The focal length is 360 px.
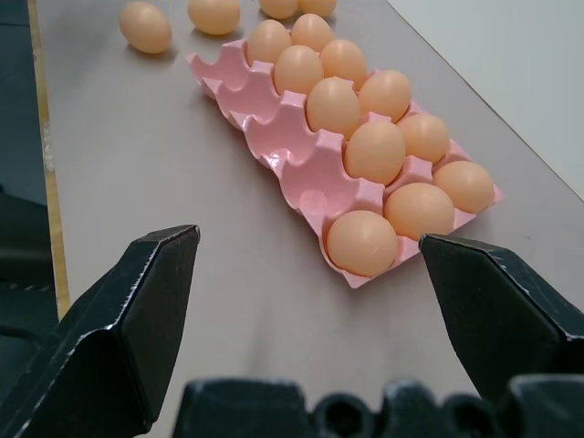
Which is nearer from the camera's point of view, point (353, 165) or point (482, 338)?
point (482, 338)

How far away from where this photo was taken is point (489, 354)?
72 millimetres

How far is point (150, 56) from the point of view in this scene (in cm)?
33.2

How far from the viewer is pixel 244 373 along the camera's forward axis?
185 millimetres

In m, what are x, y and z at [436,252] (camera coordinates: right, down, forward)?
(0.040, 0.009, 0.095)

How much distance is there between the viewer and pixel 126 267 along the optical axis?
0.067 metres

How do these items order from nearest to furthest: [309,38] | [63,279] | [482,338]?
[482,338], [63,279], [309,38]

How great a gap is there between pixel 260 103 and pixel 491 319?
0.793 feet

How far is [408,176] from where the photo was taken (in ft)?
0.783

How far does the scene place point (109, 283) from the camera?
63 mm

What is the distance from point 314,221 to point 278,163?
0.046m

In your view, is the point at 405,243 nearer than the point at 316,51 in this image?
Yes

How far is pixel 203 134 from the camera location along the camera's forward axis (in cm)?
28.4

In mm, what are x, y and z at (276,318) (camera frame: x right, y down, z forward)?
(-6, 57, 204)

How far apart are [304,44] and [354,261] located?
0.693ft

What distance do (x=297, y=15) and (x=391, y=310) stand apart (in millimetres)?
329

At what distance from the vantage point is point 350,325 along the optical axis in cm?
20.6

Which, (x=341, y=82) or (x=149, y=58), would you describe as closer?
(x=341, y=82)

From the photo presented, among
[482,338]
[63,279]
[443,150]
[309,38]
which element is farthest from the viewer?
[309,38]

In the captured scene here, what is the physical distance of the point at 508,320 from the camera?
6.7 cm

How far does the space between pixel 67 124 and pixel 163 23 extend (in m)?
0.121

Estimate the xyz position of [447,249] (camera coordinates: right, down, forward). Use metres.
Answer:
(0.040, 0.008, 0.090)

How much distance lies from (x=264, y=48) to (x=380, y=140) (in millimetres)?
132
